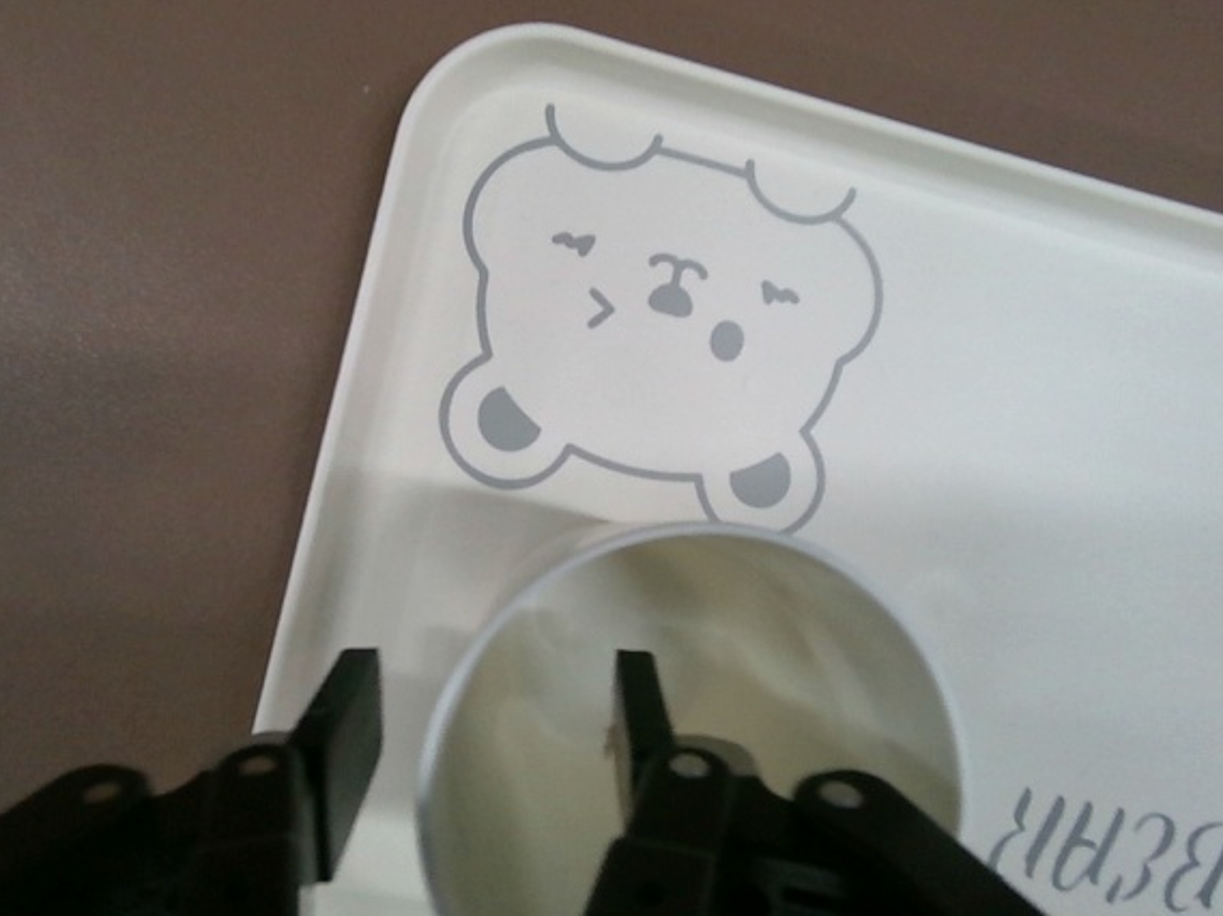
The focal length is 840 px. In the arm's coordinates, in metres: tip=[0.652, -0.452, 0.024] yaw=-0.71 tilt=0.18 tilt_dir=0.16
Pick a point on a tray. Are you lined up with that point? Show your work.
Tray: at (1054, 360)
Going straight down, the gripper lands at: (489, 693)
Offset right in the image ≈ 0.145 m
Offset up in the image ≈ 0.074 m
Image right, in the arm's axes = (cos(yaw), sin(yaw)) = (cos(-0.71), sin(-0.71)) = (0.758, -0.652)
Image up, in the arm's axes = (-sin(yaw), cos(yaw)) = (0.652, 0.758)
Move = offset right · image right + offset up · image up = 0.145 · (0.758, -0.652) + 0.074 · (0.652, 0.758) = (0.158, -0.038) m
Goal = tip + move = (0.652, -0.452) + (0.158, -0.038) = (0.810, -0.490) m
Distance to move = √(0.158² + (-0.038)²) = 0.163 m
Lined up (within 0.02 m)? 0.163 ≥ 0.02, so no
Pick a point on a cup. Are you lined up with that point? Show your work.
Cup: at (757, 678)
Going straight down, the gripper lands at: (489, 693)
Offset right in the image ≈ 0.060 m
Offset up in the image ≈ 0.000 m
Image right, in the arm's axes = (cos(yaw), sin(yaw)) = (cos(-0.71), sin(-0.71)) = (0.758, -0.652)
Image up, in the arm's axes = (-sin(yaw), cos(yaw)) = (0.652, 0.758)
Move = offset right · image right + offset up · image up = 0.060 · (0.758, -0.652) + 0.000 · (0.652, 0.758) = (0.045, -0.039) m
Goal = tip + move = (0.652, -0.452) + (0.045, -0.039) = (0.697, -0.491) m
Distance to move = √(0.045² + (-0.039)²) = 0.060 m
Lined up (within 0.02 m)? 0.060 ≥ 0.02, so no
